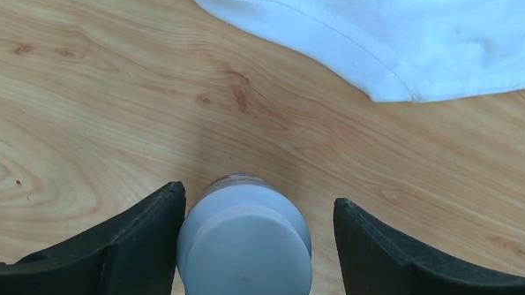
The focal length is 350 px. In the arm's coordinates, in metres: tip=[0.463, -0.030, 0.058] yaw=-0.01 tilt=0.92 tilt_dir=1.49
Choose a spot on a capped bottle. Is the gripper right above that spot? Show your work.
Capped bottle: at (245, 268)
Spot straight below the gripper: (256, 203)
Offset right in the picture: about -0.006 m
Offset up in the picture: about -0.014 m
Picture right, in the arm's axes = (cos(yaw), sin(yaw)) = (cos(-0.01), sin(-0.01)) = (1.000, -0.010)
Picture up, in the arm's axes = (-sin(yaw), cos(yaw)) = (0.010, 1.000)
Move = offset right * picture right + offset up * picture up = -0.006 * (1.000, -0.010) + (-0.014) * (0.010, 1.000) = (-0.006, -0.014) m
Goal = tip + move = (0.463, -0.030) + (-0.006, -0.014) = (0.457, -0.044) m
Distance to move = sqrt((-0.006)^2 + (-0.014)^2) = 0.015 m
Lined up (within 0.02 m)? 0.015 < 0.02, so yes
